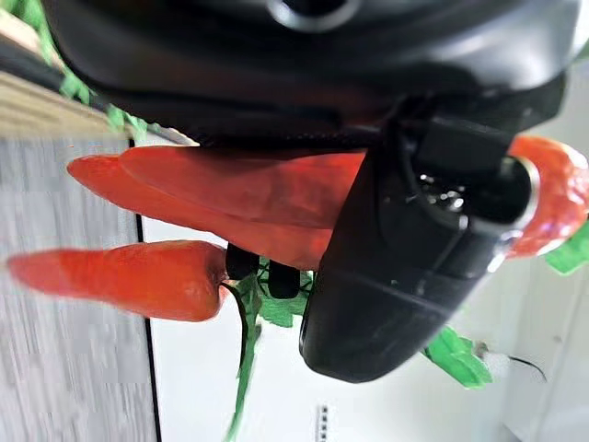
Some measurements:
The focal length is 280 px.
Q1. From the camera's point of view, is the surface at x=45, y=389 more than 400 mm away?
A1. Yep.

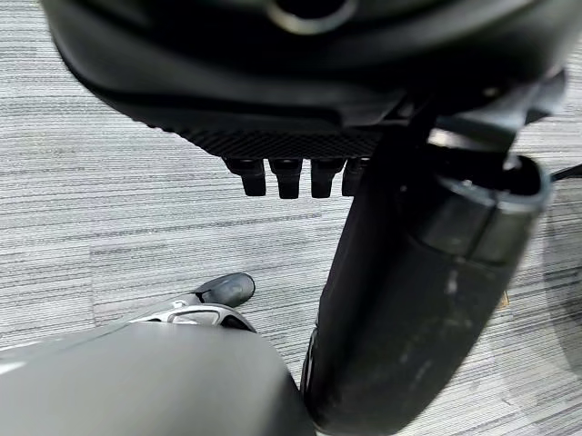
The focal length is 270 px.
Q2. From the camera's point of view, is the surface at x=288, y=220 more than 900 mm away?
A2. Nope.

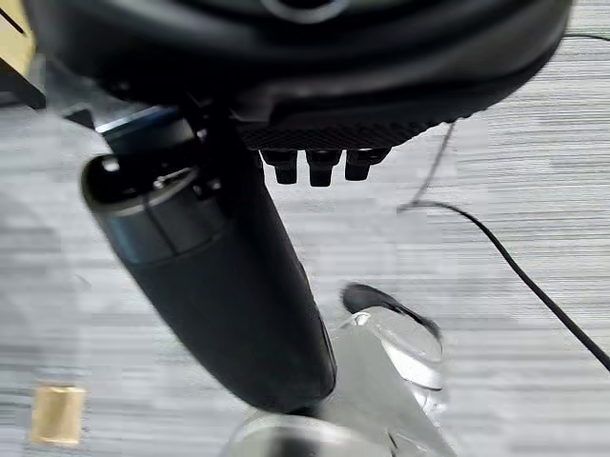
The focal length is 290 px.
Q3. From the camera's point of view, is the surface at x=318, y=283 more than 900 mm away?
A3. Nope.

